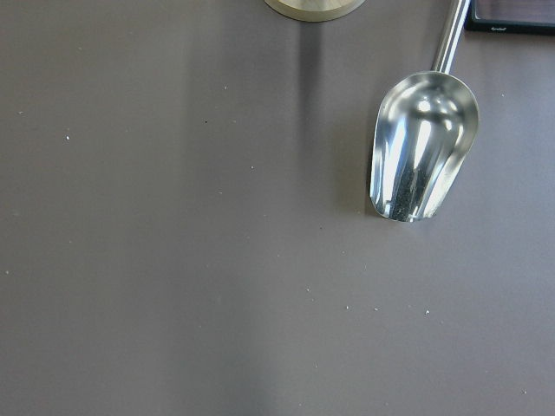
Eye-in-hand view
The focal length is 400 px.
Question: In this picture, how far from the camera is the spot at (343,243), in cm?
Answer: 41.6 centimeters

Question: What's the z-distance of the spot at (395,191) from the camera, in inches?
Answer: 15.9 inches

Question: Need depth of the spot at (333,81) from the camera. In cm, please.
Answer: 43.9 centimeters

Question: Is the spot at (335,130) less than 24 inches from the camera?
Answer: yes

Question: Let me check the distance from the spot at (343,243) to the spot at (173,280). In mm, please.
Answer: 180 millimeters

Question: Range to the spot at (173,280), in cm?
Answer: 41.1 centimeters

